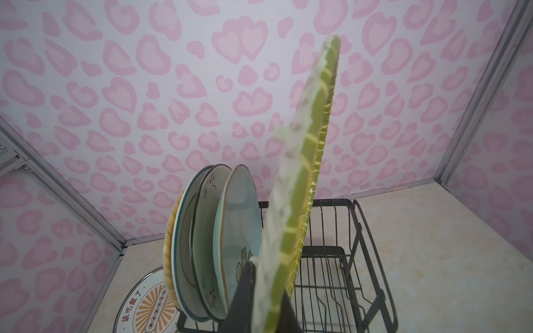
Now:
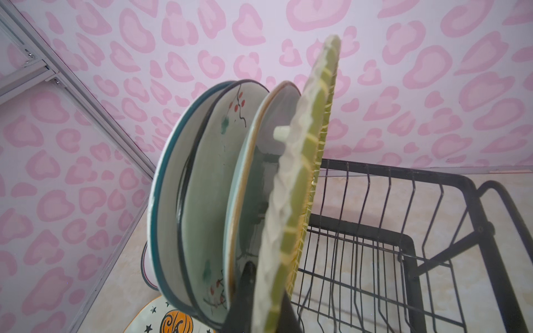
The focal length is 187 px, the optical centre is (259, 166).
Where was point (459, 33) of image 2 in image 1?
[337, 114]
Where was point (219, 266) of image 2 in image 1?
[211, 277]
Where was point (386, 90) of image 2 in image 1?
hidden
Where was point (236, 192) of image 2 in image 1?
[219, 228]
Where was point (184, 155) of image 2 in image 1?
[187, 215]
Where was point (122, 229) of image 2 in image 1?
[82, 312]
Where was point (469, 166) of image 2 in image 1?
[374, 189]
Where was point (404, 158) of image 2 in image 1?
[333, 190]
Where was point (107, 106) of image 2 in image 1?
[73, 183]
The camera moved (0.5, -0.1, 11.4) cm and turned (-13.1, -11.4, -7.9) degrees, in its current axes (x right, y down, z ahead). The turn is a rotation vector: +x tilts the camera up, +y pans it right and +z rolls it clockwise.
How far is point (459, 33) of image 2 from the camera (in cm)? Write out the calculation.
In image 1: (337, 114)
Lens distortion: small, but non-square pixels can throw off triangulation
Depth ≈ 30.2 cm
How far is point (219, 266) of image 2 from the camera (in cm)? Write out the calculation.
In image 1: (211, 277)
Lens distortion: small, but non-square pixels can throw off triangulation
Depth ≈ 12.0 cm
